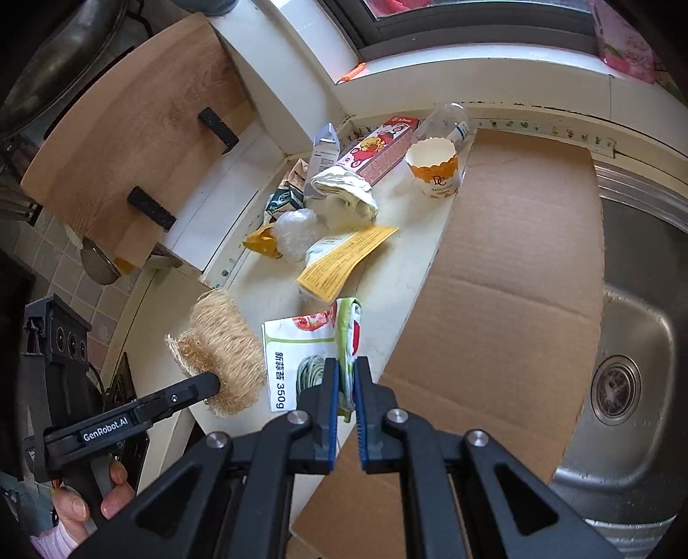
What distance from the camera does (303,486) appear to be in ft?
0.635

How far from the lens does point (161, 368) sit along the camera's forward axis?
41.7 centimetres

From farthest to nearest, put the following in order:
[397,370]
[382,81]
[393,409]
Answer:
[382,81] > [397,370] > [393,409]

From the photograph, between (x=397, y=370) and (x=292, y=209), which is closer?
(x=397, y=370)

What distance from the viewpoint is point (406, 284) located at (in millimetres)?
242

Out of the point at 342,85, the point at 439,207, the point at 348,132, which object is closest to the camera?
the point at 439,207

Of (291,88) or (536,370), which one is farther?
(291,88)

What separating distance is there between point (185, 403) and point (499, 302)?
24.7cm

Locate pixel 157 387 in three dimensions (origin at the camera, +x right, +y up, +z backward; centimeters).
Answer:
(-36.8, -18.3, -39.8)

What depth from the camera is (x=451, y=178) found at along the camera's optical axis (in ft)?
0.799

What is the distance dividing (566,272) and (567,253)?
2.0 centimetres

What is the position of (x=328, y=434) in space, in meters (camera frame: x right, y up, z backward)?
(-0.005, -0.043, -0.073)

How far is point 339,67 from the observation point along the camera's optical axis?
33.5cm

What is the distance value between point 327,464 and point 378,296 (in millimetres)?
197

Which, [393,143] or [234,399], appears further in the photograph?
[393,143]

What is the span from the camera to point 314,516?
0.551 feet

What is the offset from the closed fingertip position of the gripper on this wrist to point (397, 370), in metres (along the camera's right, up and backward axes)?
(0.041, -0.025, -0.073)

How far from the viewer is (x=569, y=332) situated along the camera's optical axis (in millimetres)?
142

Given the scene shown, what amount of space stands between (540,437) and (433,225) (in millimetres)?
221

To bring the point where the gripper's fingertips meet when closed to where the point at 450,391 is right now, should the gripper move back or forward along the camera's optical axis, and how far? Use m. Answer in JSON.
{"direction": "forward", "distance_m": 0.044}

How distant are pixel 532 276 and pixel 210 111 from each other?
1.378 feet

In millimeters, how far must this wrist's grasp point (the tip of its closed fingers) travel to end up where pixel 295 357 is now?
28

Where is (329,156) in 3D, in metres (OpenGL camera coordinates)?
(-0.020, 0.180, -0.313)

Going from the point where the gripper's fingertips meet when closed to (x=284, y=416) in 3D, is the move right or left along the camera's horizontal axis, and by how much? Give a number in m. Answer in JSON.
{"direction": "left", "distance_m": 0.021}

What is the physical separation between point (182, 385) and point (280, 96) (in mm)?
387

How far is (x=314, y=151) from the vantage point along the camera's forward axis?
0.304 meters

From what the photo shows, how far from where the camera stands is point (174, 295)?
51.4 centimetres
